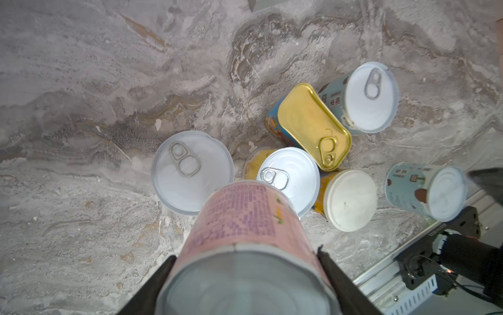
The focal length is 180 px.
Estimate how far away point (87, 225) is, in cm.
20.3
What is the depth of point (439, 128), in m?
0.319
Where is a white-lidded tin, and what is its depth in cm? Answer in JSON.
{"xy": [289, 168], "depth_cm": 18.9}
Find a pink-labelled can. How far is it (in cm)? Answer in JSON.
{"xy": [247, 267], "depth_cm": 6.2}
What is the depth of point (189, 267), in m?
0.062
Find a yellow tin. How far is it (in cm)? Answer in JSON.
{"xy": [306, 118], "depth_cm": 20.2}
